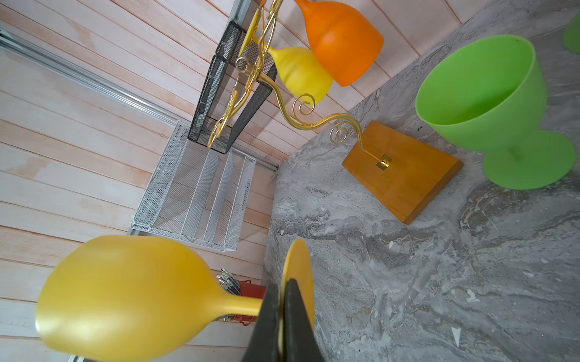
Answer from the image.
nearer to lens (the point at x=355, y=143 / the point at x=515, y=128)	The point at x=515, y=128.
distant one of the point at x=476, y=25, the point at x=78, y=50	The point at x=78, y=50.
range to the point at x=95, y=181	24.1 inches.
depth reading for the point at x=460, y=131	7.4 inches.
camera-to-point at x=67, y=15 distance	20.4 inches.
